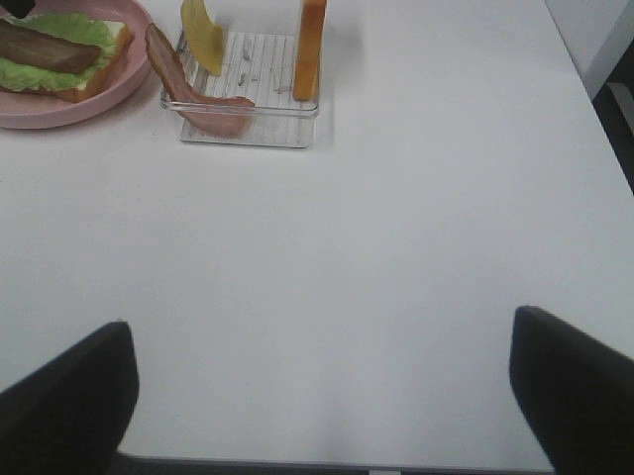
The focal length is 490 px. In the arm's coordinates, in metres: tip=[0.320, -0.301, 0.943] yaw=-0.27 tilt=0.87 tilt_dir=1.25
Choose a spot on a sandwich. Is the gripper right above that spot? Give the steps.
Sandwich: pixel (60, 54)
Where the gripper would land: (290, 437)
Gap right in the picture ~ -0.214 m
Gap up in the picture ~ 0.324 m
Picture right, in the arm's axes = (cos(yaw), sin(yaw)) = (cos(-0.27), sin(-0.27)) = (0.964, -0.267)
Picture up, in the arm's axes = (-sin(yaw), cos(yaw)) = (0.267, 0.964)
Move = gap right * picture right + gap up * picture up = -0.214 * (0.964, -0.267) + 0.324 * (0.267, 0.964) = (-0.120, 0.369) m
New position = tip + move = (0.320, -0.301) + (-0.120, 0.369) = (0.200, 0.068) m
Length of the move = sqrt((-0.120)**2 + 0.369**2) = 0.388 m
Lined up (within 0.02 m)? 0.388 >= 0.02, so no
